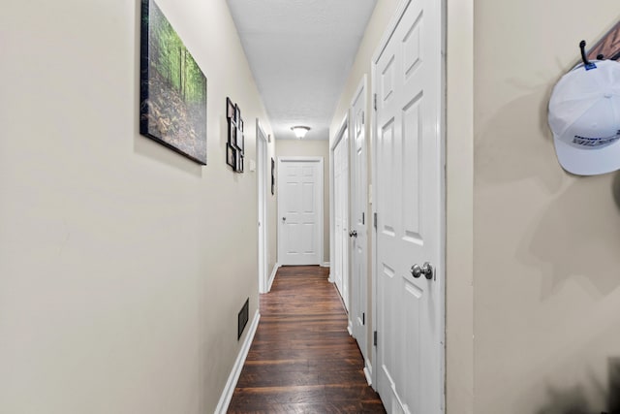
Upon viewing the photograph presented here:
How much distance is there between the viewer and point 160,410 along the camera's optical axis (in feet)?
3.22

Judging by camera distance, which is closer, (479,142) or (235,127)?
(479,142)

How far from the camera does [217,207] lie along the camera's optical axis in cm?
168

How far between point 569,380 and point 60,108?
1.43m

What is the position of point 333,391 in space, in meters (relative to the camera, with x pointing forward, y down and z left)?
(1.89, 1.14, -0.15)

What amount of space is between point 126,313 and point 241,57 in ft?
7.05

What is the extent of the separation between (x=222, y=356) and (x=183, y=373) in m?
0.57

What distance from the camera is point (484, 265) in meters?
0.85

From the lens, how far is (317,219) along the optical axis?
5527 mm

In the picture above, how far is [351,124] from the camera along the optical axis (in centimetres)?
274

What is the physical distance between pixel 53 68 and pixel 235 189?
5.39 ft

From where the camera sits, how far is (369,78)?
2.03 meters

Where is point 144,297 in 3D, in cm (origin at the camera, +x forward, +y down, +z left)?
(89, 26, 48)

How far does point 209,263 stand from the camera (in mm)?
1516

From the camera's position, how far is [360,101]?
229 centimetres

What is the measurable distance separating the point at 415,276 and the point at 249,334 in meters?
1.82

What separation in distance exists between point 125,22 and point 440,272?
3.85 feet

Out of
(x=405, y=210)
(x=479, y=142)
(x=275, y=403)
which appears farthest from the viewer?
(x=275, y=403)

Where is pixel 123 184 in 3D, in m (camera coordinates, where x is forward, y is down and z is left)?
(0.78, -0.06, 0.48)

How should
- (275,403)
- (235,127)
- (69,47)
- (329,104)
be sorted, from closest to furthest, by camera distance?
(69,47), (275,403), (235,127), (329,104)

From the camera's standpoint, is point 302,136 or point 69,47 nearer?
point 69,47

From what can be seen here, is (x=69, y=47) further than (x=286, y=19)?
No

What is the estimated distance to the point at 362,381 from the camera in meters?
1.99
